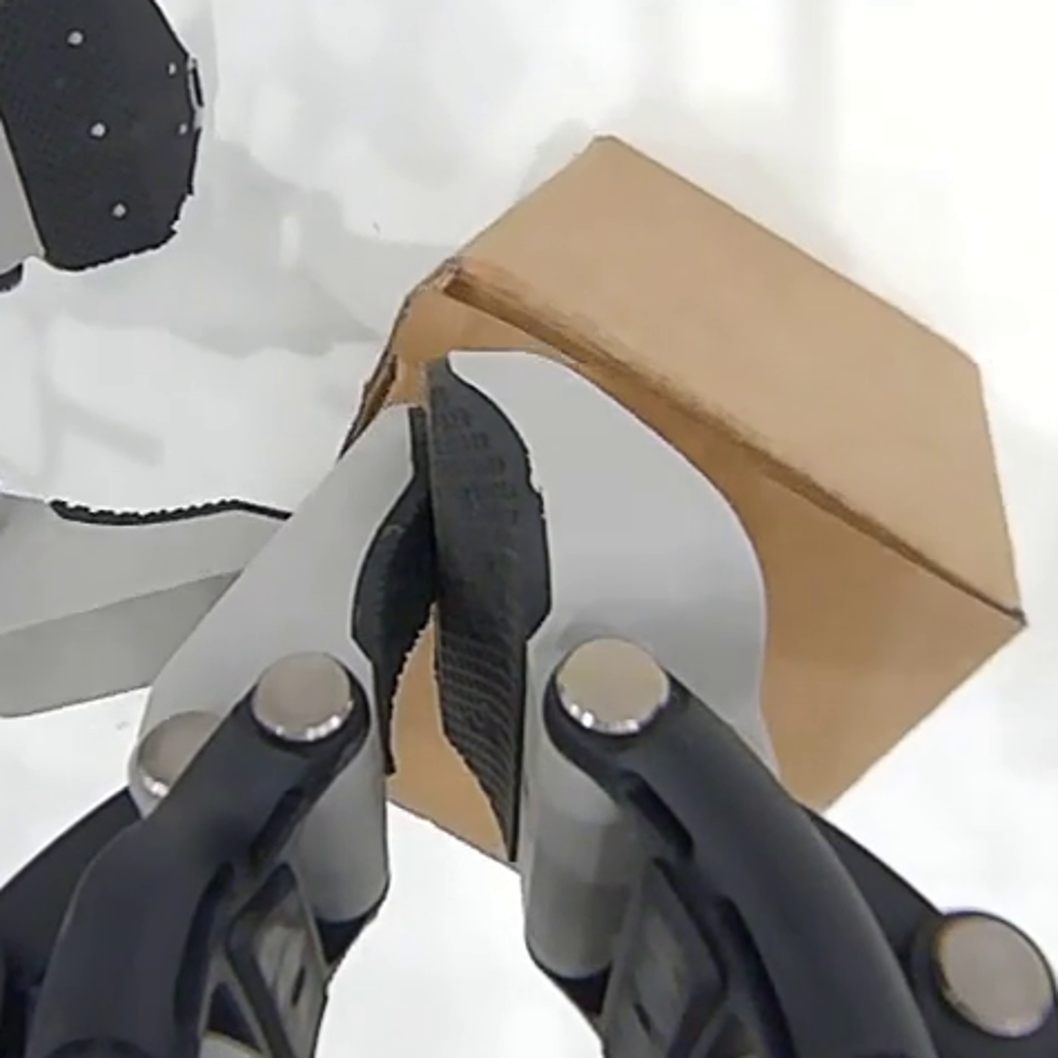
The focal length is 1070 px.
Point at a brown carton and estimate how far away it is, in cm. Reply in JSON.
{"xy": [834, 417], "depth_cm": 14.2}
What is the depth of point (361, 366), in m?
0.235
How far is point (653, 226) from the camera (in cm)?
16.7
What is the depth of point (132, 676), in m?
0.132
